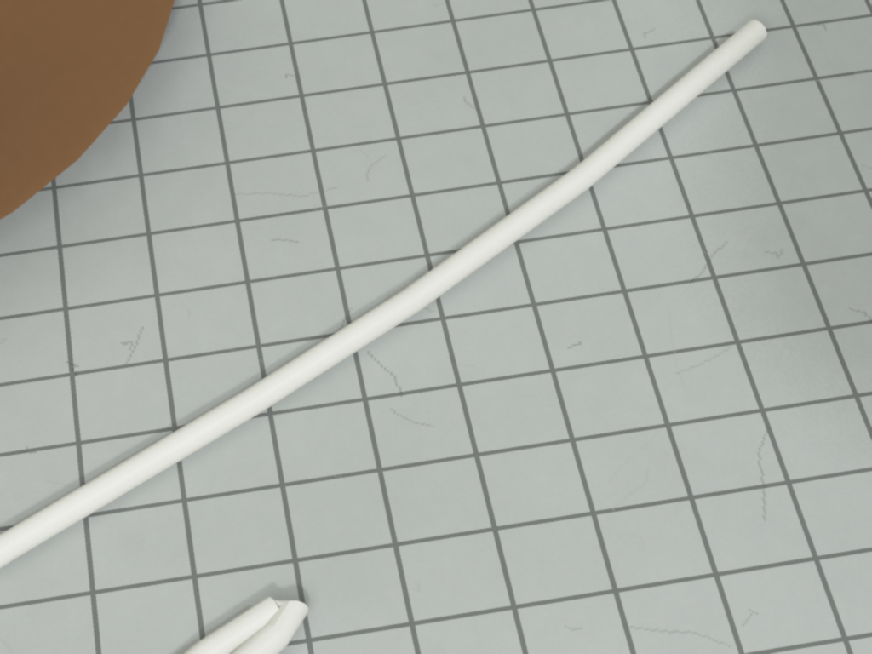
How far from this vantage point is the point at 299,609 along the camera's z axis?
1.432ft

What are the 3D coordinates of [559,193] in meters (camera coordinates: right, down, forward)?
(0.025, -0.027, 0.509)

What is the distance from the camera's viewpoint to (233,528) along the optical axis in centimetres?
45.6

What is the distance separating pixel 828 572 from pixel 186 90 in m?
0.187

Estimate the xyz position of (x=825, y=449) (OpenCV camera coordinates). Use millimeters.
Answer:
(73, 23, 464)

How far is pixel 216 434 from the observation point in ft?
1.537

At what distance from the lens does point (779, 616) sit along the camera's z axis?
437mm

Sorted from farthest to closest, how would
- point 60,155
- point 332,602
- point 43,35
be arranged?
1. point 43,35
2. point 60,155
3. point 332,602

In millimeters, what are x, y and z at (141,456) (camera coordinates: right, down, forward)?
(-55, 24, 462)

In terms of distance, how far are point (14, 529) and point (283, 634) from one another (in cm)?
5.6

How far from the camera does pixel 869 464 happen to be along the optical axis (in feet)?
1.511

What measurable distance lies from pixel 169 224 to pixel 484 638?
4.96 inches

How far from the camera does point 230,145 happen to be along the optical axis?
53.1 centimetres

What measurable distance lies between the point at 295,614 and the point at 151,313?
0.087 meters

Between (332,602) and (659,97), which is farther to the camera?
(659,97)

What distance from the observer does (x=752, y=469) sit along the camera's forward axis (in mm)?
461

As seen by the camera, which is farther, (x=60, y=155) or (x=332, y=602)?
(x=60, y=155)

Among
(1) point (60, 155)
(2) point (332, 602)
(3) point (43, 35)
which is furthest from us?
(3) point (43, 35)

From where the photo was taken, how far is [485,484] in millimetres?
461

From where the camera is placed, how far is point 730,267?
499 millimetres

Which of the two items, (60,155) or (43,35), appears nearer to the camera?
(60,155)

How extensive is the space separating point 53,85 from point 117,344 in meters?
0.068

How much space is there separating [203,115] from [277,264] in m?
0.051
